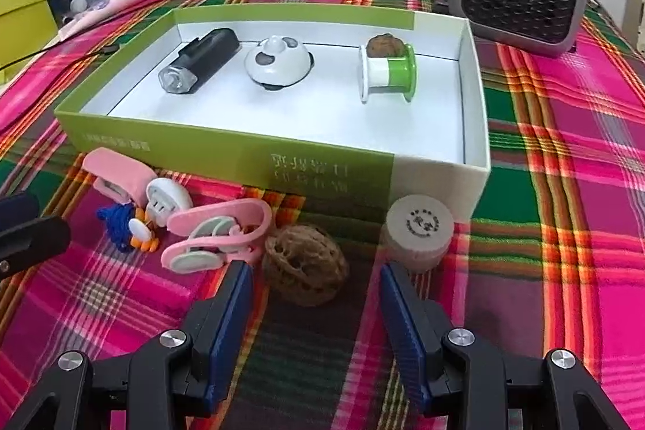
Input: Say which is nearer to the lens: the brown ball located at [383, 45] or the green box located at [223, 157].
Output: the green box
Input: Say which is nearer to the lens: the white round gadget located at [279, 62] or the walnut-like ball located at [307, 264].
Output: the walnut-like ball
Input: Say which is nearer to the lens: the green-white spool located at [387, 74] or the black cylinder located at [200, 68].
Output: the green-white spool
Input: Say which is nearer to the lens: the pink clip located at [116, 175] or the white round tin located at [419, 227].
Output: the white round tin
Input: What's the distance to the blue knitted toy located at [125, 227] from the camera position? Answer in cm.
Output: approximately 14.1 cm
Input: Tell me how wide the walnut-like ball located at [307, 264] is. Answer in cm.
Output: approximately 3.1 cm
